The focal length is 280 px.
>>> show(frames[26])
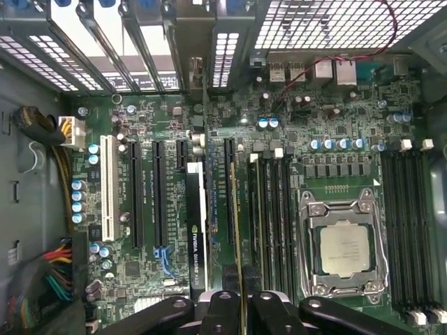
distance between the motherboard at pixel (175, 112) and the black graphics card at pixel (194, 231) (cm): 12
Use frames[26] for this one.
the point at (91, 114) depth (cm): 24
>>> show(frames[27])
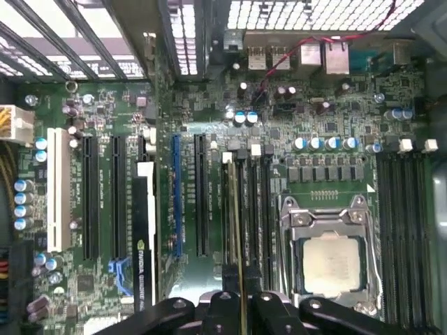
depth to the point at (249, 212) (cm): 21
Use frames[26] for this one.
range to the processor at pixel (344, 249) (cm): 24
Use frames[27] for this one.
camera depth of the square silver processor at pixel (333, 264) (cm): 21
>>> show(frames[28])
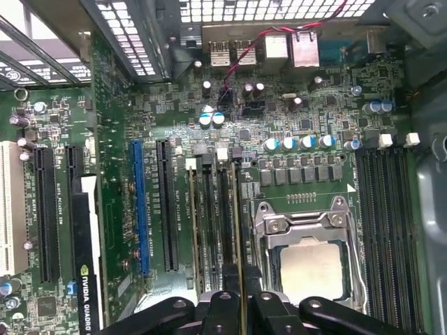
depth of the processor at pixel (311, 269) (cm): 19
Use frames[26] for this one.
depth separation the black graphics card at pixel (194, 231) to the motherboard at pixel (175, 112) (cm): 7
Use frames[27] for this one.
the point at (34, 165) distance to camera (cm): 20
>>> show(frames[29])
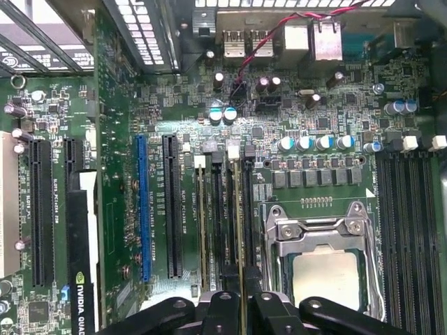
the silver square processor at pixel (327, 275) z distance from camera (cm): 18
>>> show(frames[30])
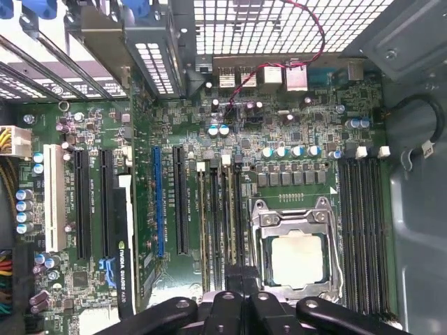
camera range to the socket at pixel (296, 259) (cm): 23
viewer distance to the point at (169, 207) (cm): 24
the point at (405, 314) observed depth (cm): 24
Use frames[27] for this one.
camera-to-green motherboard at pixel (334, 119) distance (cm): 22
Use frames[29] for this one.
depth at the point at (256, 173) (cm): 19
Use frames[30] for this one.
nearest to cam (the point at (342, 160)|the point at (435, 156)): point at (435, 156)
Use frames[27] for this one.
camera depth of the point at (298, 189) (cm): 21
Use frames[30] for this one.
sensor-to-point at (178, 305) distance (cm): 10
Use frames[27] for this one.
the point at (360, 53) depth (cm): 21
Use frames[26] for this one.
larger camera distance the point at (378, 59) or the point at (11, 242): point at (378, 59)
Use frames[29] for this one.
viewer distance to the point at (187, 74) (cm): 19
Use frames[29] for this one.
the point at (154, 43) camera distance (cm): 15
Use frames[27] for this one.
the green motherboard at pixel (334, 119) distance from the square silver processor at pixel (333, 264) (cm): 11
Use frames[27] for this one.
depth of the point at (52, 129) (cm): 19
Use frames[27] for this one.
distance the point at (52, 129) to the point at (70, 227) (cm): 7
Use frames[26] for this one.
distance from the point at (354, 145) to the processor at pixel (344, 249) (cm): 9
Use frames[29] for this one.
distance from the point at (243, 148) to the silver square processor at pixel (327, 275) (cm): 10
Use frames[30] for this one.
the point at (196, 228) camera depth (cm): 24
